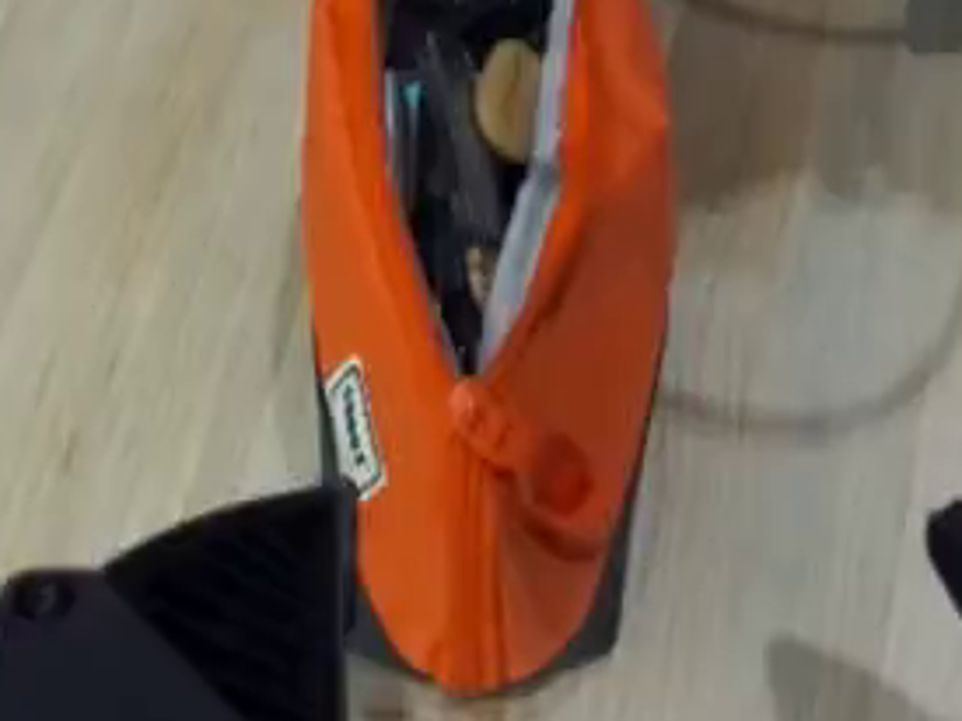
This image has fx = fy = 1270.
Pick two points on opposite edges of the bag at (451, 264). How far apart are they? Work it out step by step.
Physical size ≈ 9.1 cm
Opposite edges: (309, 264), (669, 264)
Apparent size = 669 − 309 = 360 px
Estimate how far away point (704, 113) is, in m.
0.403
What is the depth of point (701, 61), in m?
0.411
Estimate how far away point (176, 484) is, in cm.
38.3
